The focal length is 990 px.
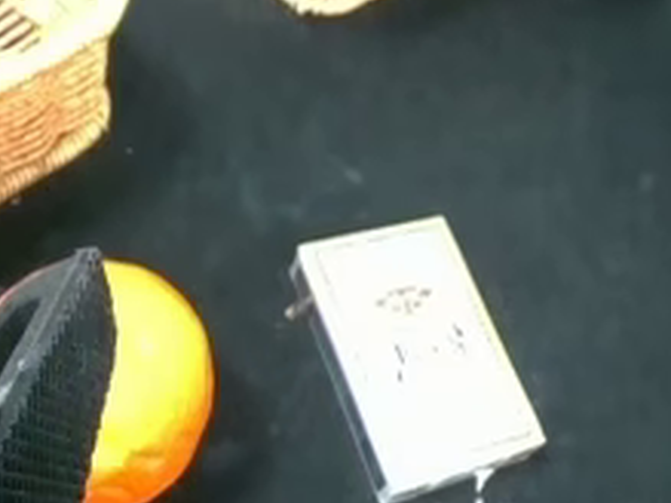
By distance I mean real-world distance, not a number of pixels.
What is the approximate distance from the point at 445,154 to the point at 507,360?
104 millimetres

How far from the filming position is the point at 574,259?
41.4 cm

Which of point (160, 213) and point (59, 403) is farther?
point (160, 213)

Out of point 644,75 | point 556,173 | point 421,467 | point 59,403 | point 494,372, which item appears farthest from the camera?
point 644,75

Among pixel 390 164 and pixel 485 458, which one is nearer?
pixel 485 458

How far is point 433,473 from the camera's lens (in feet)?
1.092

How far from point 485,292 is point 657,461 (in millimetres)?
94

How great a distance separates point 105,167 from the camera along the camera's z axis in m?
0.380

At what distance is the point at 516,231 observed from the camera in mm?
414

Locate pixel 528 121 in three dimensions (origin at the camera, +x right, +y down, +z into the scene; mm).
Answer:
(88, -58, 446)

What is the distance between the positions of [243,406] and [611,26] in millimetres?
277

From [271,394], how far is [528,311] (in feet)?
0.370

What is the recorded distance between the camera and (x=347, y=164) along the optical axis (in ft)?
1.342

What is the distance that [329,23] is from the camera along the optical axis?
0.444 meters

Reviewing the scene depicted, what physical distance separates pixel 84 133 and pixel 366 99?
120 mm

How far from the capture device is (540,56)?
1.534 ft

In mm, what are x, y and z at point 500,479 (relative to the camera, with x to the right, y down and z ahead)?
(61, 83, 355)

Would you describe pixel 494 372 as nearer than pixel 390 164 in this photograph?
Yes

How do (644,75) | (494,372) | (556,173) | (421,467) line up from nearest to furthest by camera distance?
(421,467) < (494,372) < (556,173) < (644,75)

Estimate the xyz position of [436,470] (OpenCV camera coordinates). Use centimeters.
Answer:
(3.5, 7.5, 33.3)

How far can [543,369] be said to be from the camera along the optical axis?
0.383 metres

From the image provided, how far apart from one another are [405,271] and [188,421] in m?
0.116

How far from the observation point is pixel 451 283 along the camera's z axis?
37.3 cm
